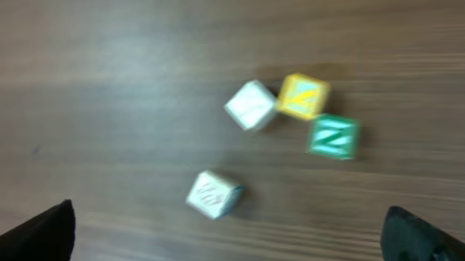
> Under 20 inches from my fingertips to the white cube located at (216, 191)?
yes
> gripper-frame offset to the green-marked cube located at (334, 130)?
right by 3.1 inches, then down by 2.3 inches, then forward by 6.0 inches
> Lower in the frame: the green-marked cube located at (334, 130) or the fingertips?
the fingertips
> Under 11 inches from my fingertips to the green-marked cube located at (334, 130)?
yes
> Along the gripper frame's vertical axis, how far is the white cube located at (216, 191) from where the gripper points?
down by 4.5 inches
